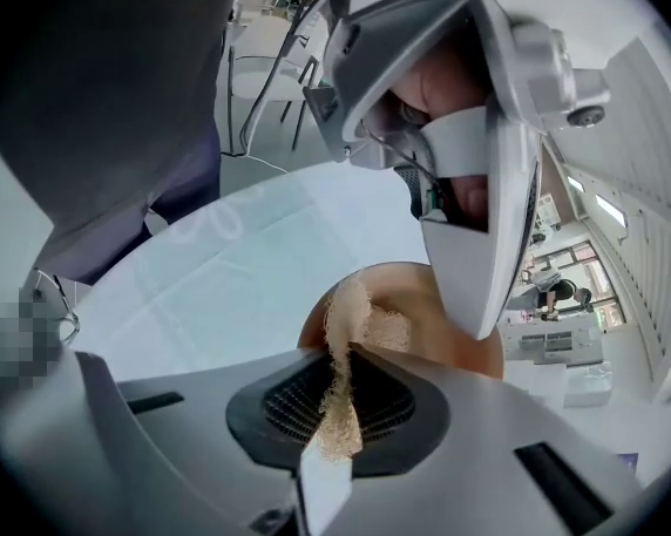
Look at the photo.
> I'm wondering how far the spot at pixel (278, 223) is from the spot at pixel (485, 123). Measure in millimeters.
Approx. 292 millimeters.
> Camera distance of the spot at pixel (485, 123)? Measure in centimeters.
Approx. 3.3 centimeters.
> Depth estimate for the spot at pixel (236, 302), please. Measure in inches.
Approx. 9.6 inches.
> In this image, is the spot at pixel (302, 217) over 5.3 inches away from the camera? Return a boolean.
True
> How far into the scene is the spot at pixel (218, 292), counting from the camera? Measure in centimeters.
Approx. 24.0 centimeters.
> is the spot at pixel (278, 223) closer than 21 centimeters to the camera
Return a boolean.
False
